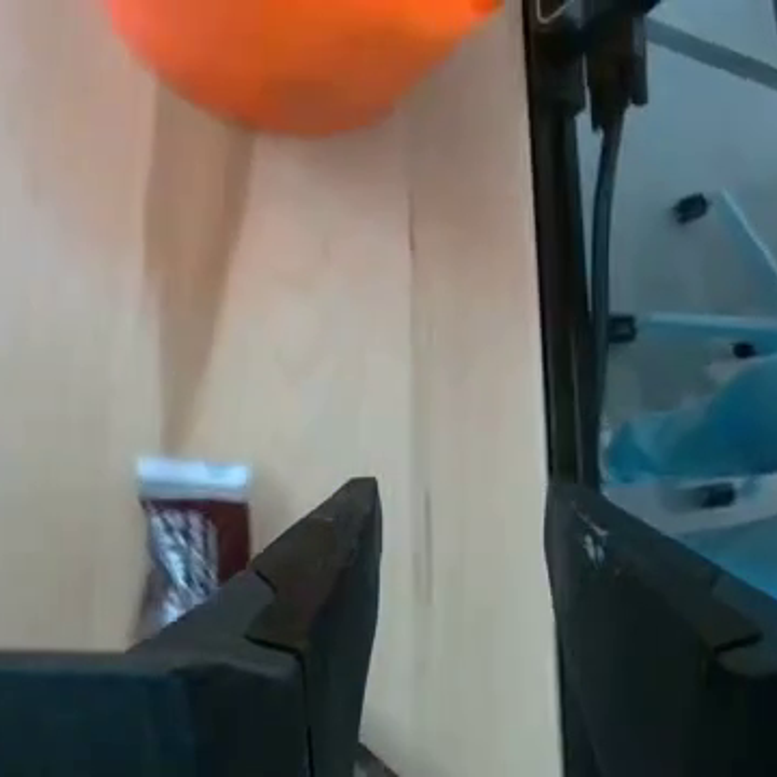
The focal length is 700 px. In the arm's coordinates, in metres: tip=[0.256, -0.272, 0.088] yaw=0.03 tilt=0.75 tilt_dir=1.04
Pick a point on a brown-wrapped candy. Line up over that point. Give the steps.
Brown-wrapped candy: pixel (188, 549)
Going straight down, the gripper lands at: (286, 547)
Offset right in the image ≈ -0.028 m
Offset up in the image ≈ -0.001 m
Image right, in the arm's axes = (cos(yaw), sin(yaw)) = (cos(0.03), sin(0.03)) = (1.000, 0.030)
Image up, in the arm's axes = (-sin(yaw), cos(yaw)) = (-0.030, 1.000)
Move = offset right × image right + offset up × image up = -0.028 × (1.000, 0.030) + (-0.001) × (-0.030, 1.000) = (-0.028, -0.002) m
New position = tip + move = (0.256, -0.272) + (-0.028, -0.002) = (0.228, -0.274) m
Distance to move = √((-0.028)² + (-0.002)²) = 0.028 m
Lined up before moving (within 0.02 m)? 0.028 ≥ 0.02, so no
